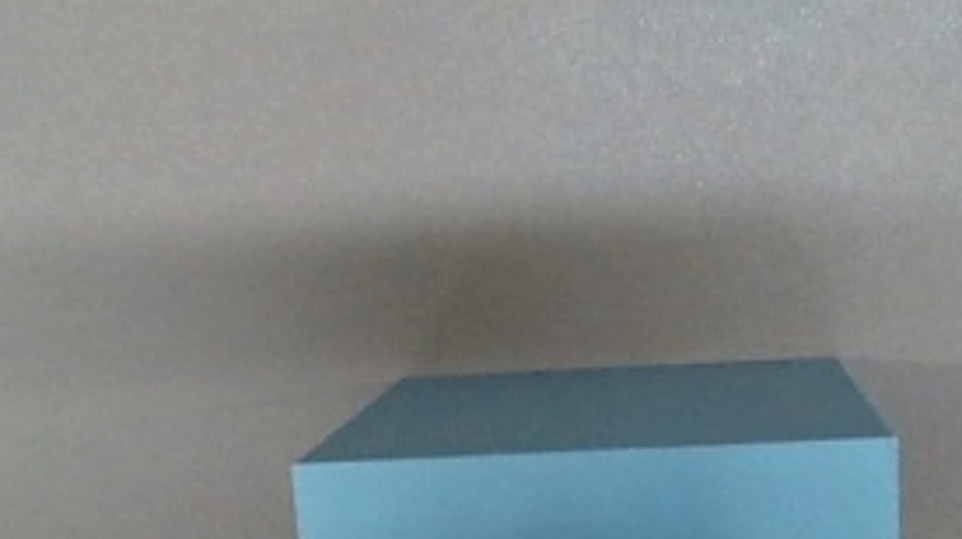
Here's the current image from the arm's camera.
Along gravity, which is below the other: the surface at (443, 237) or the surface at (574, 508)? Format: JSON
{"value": "surface at (443, 237)"}
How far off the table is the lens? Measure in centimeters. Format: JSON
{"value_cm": 27.4}
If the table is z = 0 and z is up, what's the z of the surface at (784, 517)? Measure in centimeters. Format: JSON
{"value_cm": 7.7}
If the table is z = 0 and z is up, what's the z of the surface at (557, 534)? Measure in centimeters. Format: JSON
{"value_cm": 7.7}
